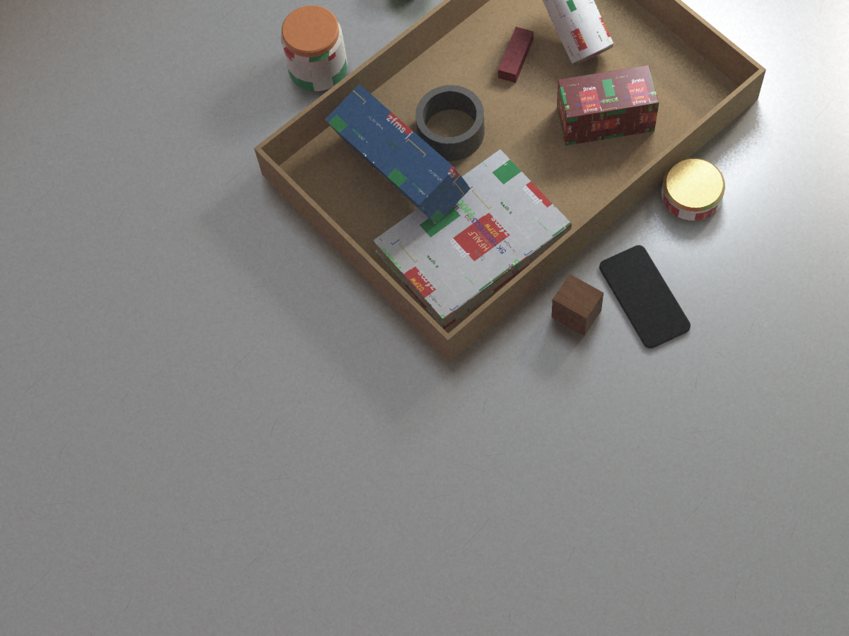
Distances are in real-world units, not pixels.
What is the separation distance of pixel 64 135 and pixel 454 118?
1.877 ft

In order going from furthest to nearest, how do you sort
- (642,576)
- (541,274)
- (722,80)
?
(722,80) > (541,274) > (642,576)

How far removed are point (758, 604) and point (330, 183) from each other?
82.2 cm

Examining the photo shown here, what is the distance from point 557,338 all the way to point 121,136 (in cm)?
70.8

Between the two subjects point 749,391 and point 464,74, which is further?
point 464,74

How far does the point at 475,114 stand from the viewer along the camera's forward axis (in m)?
2.149

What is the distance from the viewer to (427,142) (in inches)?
83.63

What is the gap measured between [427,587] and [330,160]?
63.8 centimetres

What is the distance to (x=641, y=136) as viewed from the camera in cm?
214.7

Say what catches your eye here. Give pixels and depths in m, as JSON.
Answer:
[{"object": "phone", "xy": [644, 297], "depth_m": 2.038}, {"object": "jar", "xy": [313, 48], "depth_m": 2.121}]

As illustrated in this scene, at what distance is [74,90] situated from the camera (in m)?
2.236

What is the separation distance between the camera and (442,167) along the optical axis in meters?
2.015

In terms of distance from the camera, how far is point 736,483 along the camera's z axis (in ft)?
6.337

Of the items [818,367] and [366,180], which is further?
[366,180]

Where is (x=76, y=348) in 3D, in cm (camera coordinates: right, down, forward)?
(-47.6, 4.2, 206.2)

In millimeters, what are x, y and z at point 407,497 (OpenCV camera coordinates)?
(-22, 232, 1948)

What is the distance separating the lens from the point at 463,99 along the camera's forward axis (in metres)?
2.150

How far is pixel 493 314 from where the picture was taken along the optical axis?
2.011m
